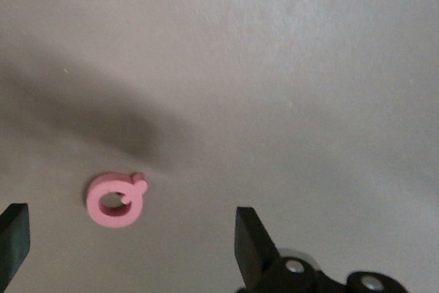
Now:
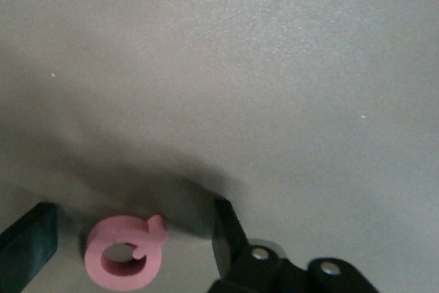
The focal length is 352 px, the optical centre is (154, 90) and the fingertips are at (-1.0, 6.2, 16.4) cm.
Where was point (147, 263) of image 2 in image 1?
[133, 207]
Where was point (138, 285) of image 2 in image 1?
[126, 222]
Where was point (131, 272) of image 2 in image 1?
[121, 213]
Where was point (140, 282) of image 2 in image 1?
[128, 220]
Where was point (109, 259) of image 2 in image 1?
[103, 205]
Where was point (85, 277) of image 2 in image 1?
[86, 216]
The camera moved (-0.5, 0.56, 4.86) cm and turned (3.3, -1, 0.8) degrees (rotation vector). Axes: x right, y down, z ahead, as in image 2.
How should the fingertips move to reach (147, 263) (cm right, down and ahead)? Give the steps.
Match in image 1: (133, 207)
Lens distortion: small
Corrected for the turn = (133, 207) rotated by (-3.3, 1, -0.8) degrees = (141, 230)
Shift in y = 230 − 263 = -33 px
Pixels from centre = 230 − 90 = 140 px
Depth = (focal length × move down − pixels from centre × move ahead) ÷ shift = (352 × 0.56 − 140 × 4.86) ÷ (-33) = (197.12 − 680.4) ÷ (-33) = -483.28 ÷ (-33) = 14.6 cm
Right of the camera = (x − centre x) × depth ÷ focal length = (147 − 154) × 14.6 ÷ 352 = -0.3 cm
Down from the camera = (y − centre y) × depth ÷ focal length = (263 − 90) × 14.6 ÷ 352 = 7.2 cm
Offset = (right, down, depth) − fingertips = (-0.3, 7.2, 14.6) − (-1.0, 6.2, 16.4) = (0.7, 1.0, -1.8) cm
Between the fingers? yes
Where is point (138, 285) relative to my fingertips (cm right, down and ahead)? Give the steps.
Match in image 1: (126, 222)
Lens distortion: small
Corrected for the turn = (126, 222) rotated by (-3.3, 1, -0.8) degrees = (134, 246)
Shift in y = 246 − 285 = -39 px
Pixels from centre = 246 − 90 = 156 px
Depth = (focal length × move down − pixels from centre × move ahead) ÷ shift = (352 × 0.56 − 156 × 4.86) ÷ (-39) = (197.12 − 758.16) ÷ (-39) = -561.04 ÷ (-39) = 14.4 cm
Right of the camera = (x − centre x) × depth ÷ focal length = (138 − 154) × 14.4 ÷ 352 = -0.7 cm
Down from the camera = (y − centre y) × depth ÷ focal length = (285 − 90) × 14.4 ÷ 352 = 8.0 cm
Offset = (right, down, depth) − fingertips = (-0.7, 8.0, 14.4) − (-1.0, 6.2, 16.4) = (0.3, 1.8, -2.0) cm
Between the fingers? maybe
